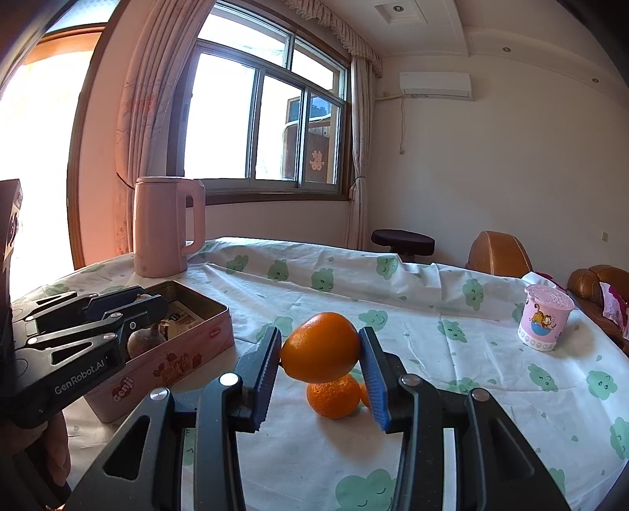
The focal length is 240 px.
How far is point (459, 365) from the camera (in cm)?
24.1
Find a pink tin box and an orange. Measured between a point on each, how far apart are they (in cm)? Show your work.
Pink tin box: pixel (164, 364), depth ≈ 18.5 cm
Orange: pixel (322, 350), depth ≈ 10.1 cm
Gap across the image ≈ 15.8 cm
Depth gap = 18.5 - 10.1 = 8.4 cm
Distance = √(gap across the image² + depth gap²) = √(15.8² + 8.4²) = 17.9 cm
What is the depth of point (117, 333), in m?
0.097
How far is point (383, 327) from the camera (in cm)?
33.4
